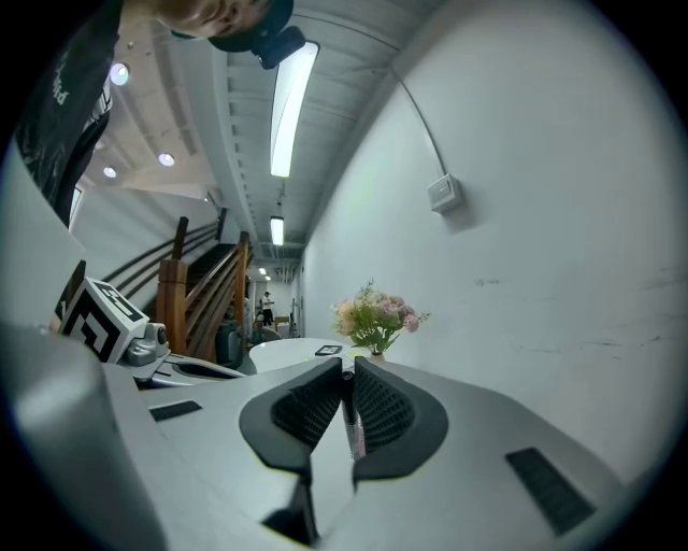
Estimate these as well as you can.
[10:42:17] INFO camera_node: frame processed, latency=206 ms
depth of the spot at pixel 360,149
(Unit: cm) 107.4 cm
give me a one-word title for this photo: workspace
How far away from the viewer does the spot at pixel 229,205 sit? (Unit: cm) 222.9 cm
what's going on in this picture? it's a fisheye view past black gripper fingers over a pale table, with a bunch of flowers by a white wall, a wooden staircase on the left and a person leaning in at the top left.
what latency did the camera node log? the camera node logged a latency of 206 ms.
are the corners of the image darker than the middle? yes, the corners fade to black around the rounded fisheye view.
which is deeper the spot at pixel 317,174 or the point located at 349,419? the spot at pixel 317,174
